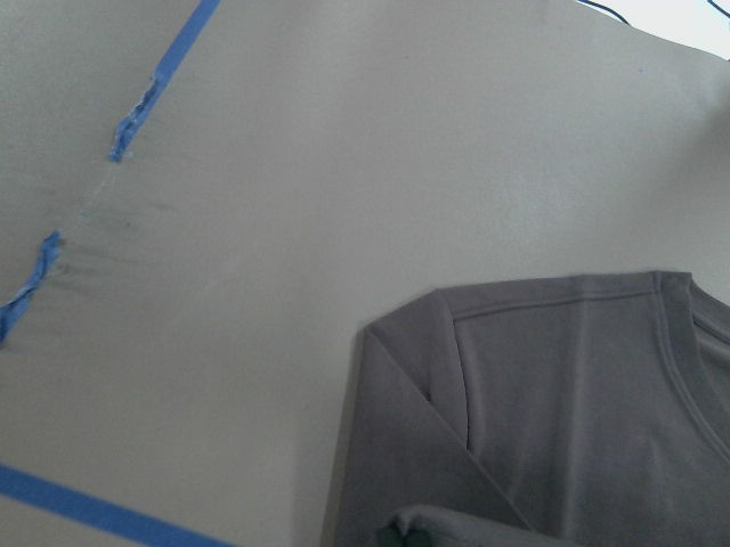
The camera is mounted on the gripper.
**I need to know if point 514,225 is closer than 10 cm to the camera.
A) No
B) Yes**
A) No

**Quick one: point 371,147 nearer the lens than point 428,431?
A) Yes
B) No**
B) No

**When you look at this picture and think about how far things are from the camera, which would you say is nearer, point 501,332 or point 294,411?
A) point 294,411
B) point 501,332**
A) point 294,411

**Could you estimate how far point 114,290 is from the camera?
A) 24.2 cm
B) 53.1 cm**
A) 24.2 cm

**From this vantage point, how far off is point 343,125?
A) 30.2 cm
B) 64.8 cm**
A) 30.2 cm

